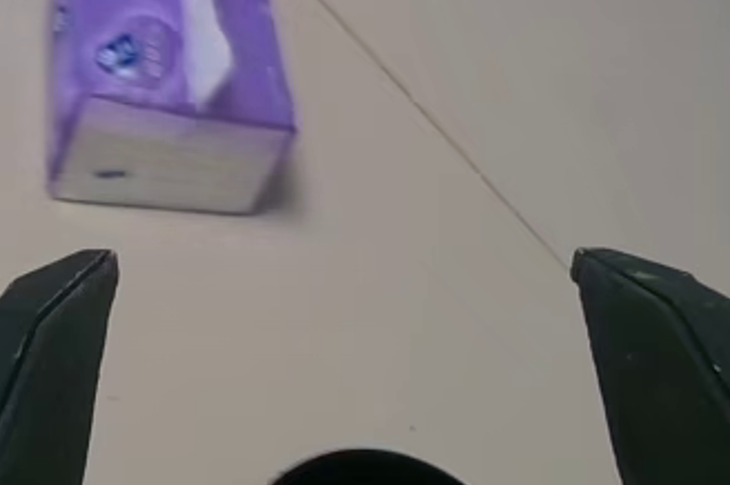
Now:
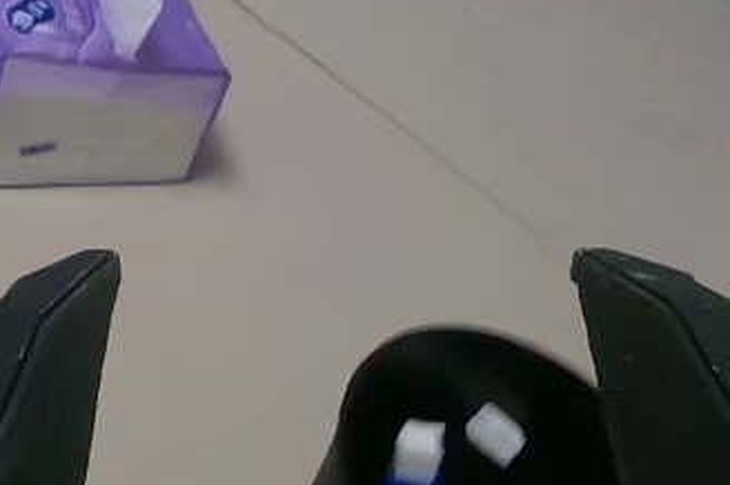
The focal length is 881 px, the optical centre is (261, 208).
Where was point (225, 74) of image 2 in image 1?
[291, 128]
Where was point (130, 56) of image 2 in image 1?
[199, 106]
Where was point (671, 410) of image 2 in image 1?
on the gripper
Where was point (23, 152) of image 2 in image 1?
[98, 175]
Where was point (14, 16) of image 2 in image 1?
[102, 55]
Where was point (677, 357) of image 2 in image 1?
on the gripper
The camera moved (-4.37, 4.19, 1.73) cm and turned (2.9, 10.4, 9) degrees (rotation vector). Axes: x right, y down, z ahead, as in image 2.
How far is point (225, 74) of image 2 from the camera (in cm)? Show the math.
In image 1: (291, 128)
Lens distortion: small
With the camera's turn undone = (291, 128) rotated by (-2.9, -10.4, -9) degrees = (121, 181)
Shift in y = 181 - 74 = 107 px
Pixels from centre = 181 - 208 = -27 px
Depth = (focal length × move down - pixels from centre × move ahead) / shift = (881 × 4.19 - (-27) × 1.73) / 107 = (3691.39 - (-46.71)) / 107 = 3738.1 / 107 = 34.9 cm
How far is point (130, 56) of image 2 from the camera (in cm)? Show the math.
In image 1: (199, 106)
Lens distortion: small
With the camera's turn undone = (199, 106) rotated by (-2.9, -10.4, -9) degrees = (23, 172)
Shift in y = 172 - 56 = 116 px
Pixels from centre = 172 - 208 = -36 px
Depth = (focal length × move down - pixels from centre × move ahead) / shift = (881 × 4.19 - (-36) × 1.73) / 116 = (3691.39 - (-62.28)) / 116 = 3753.67 / 116 = 32.4 cm
